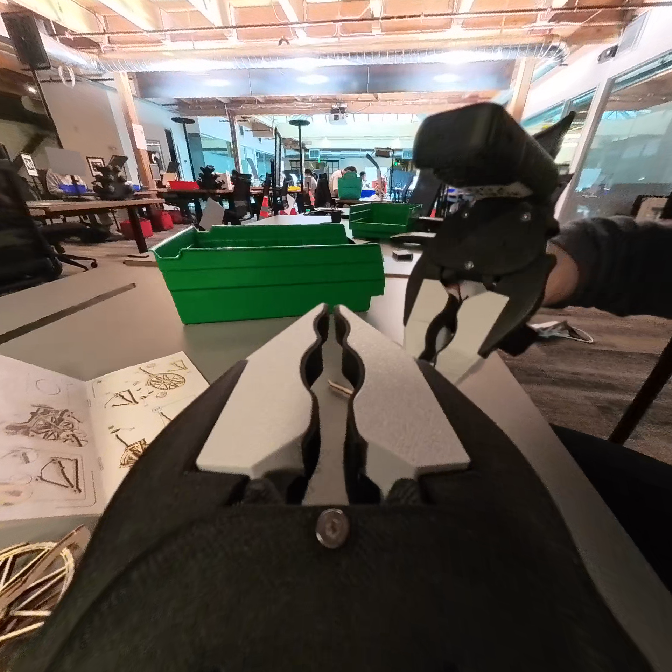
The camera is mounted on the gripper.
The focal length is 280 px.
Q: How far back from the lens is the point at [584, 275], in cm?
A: About 21.1 centimeters.
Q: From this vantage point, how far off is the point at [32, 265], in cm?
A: About 157.8 centimeters.
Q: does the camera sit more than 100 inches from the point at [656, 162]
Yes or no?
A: Yes.
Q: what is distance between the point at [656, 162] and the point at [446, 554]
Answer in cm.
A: About 590.7 centimeters.
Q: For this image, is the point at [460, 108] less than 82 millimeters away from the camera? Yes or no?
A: No.
